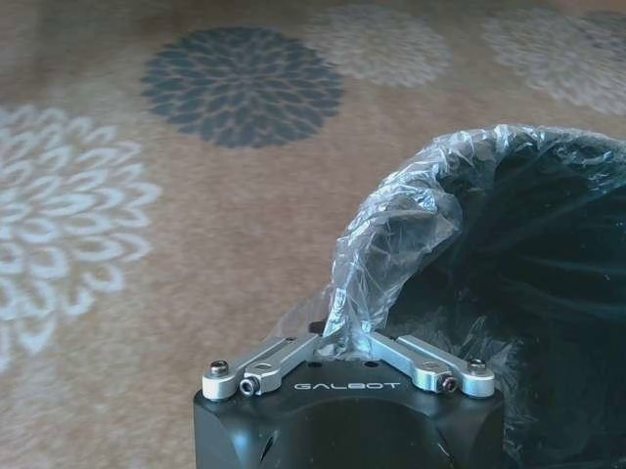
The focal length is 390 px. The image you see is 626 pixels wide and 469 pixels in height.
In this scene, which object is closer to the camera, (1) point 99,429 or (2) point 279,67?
(1) point 99,429

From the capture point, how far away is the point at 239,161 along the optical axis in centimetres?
61.1

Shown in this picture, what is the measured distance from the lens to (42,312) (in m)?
0.442

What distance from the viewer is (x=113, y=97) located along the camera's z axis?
656 mm

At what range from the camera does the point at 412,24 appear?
92.6cm

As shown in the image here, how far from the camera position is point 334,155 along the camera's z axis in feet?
2.116

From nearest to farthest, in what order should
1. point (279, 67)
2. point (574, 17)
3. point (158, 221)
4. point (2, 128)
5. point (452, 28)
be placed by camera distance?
point (158, 221)
point (2, 128)
point (279, 67)
point (452, 28)
point (574, 17)

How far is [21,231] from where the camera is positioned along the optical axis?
0.495 meters

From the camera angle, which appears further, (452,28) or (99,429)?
(452,28)

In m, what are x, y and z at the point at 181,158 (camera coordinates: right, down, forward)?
(-0.208, -0.127, 0.599)

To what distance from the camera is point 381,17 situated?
3.047 feet

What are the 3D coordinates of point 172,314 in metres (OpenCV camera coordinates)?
(-0.170, 0.089, 0.462)

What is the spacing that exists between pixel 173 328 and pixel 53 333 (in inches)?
5.14

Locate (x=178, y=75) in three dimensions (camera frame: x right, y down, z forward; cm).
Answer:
(-25.2, -30.5, 71.0)

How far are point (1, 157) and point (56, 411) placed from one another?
389 millimetres

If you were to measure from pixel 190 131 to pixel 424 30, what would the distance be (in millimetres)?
639

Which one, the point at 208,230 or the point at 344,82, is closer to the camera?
the point at 208,230

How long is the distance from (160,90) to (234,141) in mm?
181

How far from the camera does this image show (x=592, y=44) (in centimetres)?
99.1

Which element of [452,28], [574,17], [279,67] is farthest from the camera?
[574,17]

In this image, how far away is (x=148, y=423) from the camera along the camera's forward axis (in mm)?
394

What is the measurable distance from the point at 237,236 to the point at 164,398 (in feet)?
0.720

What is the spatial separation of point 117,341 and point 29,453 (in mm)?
123
